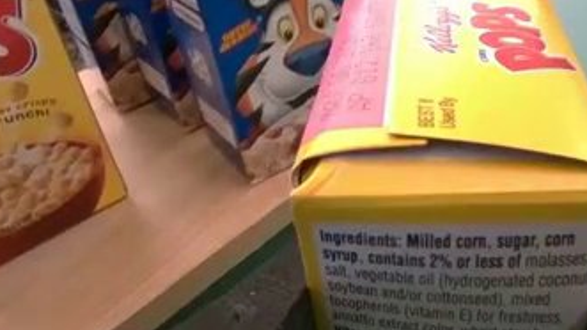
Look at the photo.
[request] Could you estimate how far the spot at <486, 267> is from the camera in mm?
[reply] It's about 68 millimetres away.
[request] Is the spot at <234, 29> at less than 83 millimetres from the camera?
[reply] no
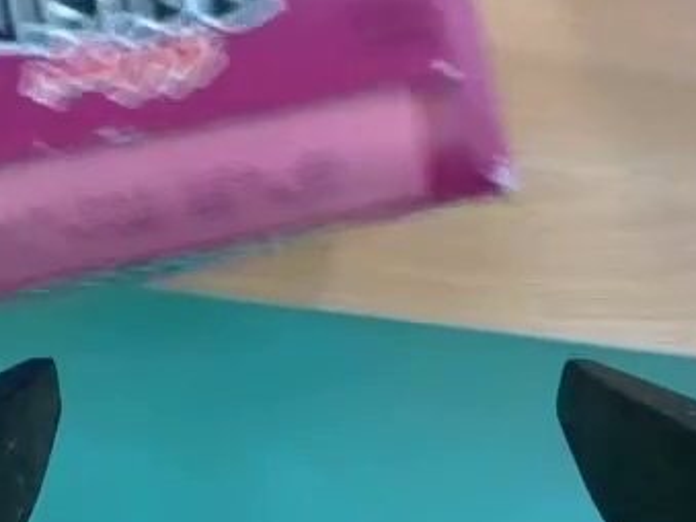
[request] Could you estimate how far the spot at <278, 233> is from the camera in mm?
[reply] It's about 63 millimetres away.
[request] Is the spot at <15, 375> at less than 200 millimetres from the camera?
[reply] yes
